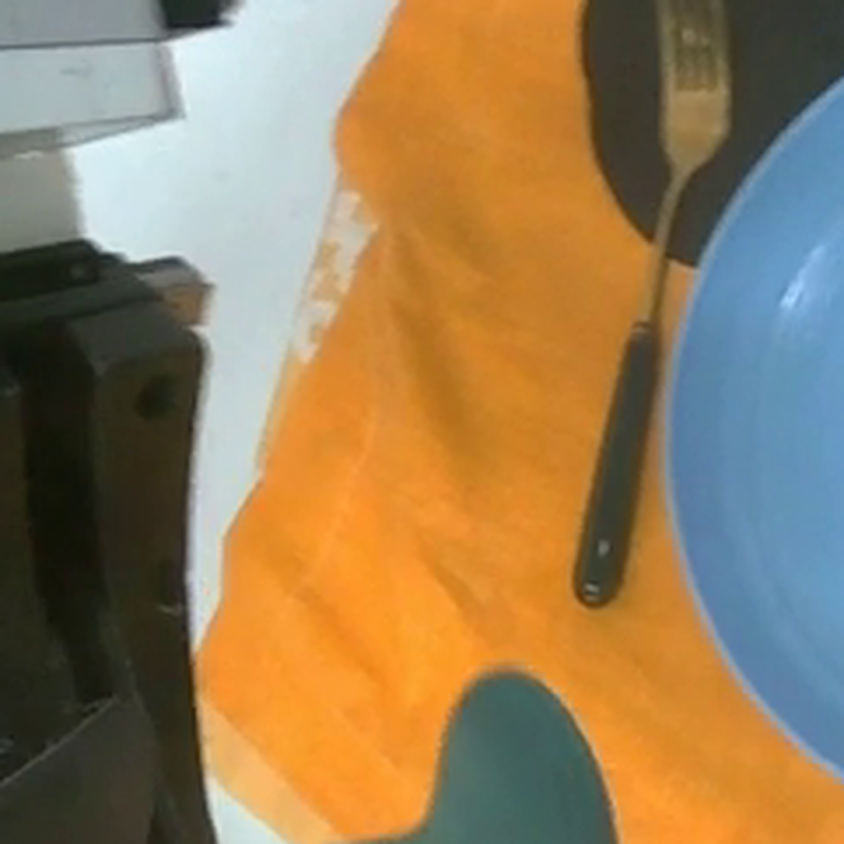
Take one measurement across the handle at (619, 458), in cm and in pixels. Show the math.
True span ~ 8.6 cm
Edge pixels: (594, 603), (643, 324)
Span in the image = sqrt((643 - 594)**2 + (603 - 324)**2) = 283 px
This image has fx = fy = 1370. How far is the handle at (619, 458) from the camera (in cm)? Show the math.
Distance = focal length * true span / span in the image = 1370 * 8.6 / 283 = 41.6 cm
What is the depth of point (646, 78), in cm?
41.7
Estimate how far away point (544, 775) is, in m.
0.16
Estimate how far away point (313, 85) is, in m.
0.52
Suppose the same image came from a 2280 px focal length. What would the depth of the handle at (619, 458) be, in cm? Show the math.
Distance = focal length * true span / span in the image = 2280 * 8.6 / 283 = 69.3 cm
